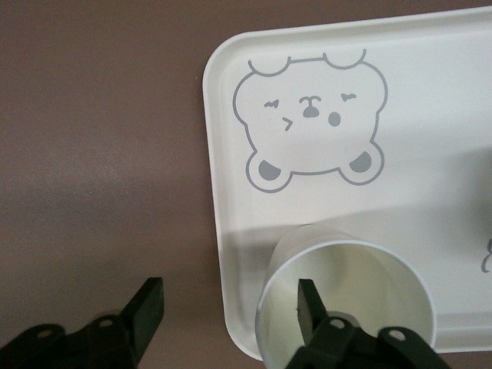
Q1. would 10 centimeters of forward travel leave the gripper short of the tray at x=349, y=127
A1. nope

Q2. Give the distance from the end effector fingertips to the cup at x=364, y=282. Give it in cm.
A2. 8.9 centimeters

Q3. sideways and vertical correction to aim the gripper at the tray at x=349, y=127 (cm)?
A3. right 7.9 centimeters and up 10.0 centimeters

